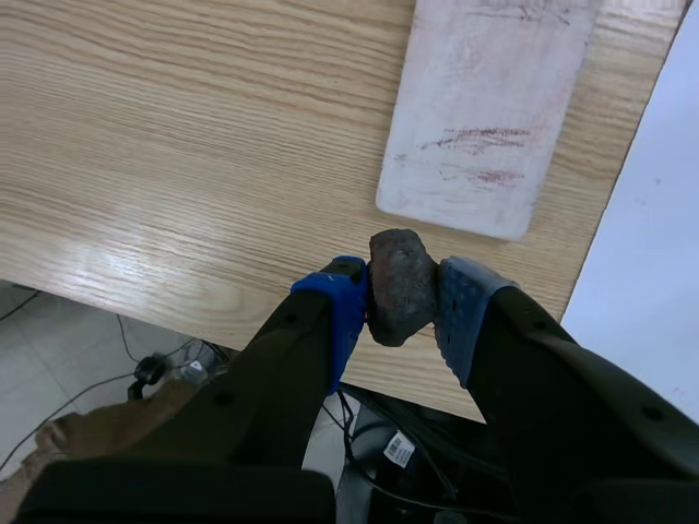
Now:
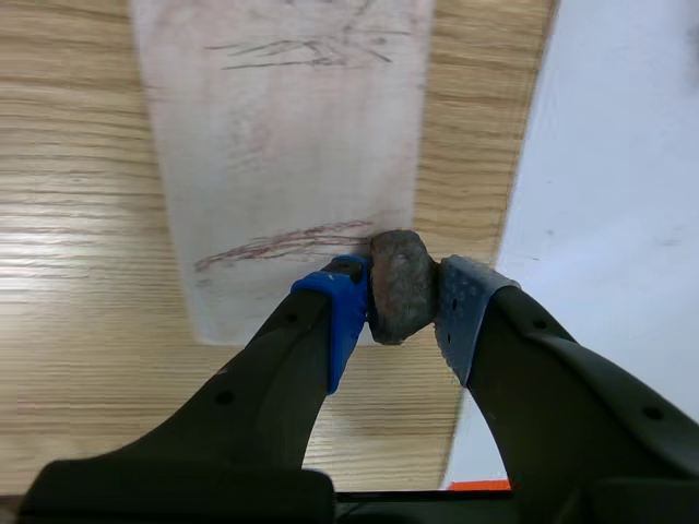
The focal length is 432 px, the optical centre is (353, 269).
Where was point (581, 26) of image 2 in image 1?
out of view
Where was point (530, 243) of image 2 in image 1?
[640, 192]
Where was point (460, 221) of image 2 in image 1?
[587, 161]
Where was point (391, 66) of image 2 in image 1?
[568, 27]
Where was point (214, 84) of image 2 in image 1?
[456, 22]
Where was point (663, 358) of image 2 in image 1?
out of view
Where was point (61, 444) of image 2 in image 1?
[230, 294]
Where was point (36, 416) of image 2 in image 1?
[225, 262]
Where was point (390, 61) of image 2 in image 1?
[568, 24]
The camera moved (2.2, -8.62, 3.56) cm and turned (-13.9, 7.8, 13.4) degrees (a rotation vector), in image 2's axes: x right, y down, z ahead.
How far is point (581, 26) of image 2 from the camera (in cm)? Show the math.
Match in image 1: out of view, so can't triangulate
Depth by eye ~ 10.2 cm
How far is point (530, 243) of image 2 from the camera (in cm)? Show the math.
Match in image 1: (640, 192)
Lens distortion: small
Without the rotation = (640, 192) rotated by (13.9, -7.8, -13.4) degrees = (546, 27)
Parallax in y = 27 - 243 = -216 px
Pixels from centre = 27 - 269 = -242 px
Depth = (focal length * move down - pixels from centre * move ahead) / parallax = (432 * (-8.62) - (-242) * 3.56) / (-216) = (-3723.84 - (-861.52)) / (-216) = -2862.32 / (-216) = 13.3 cm
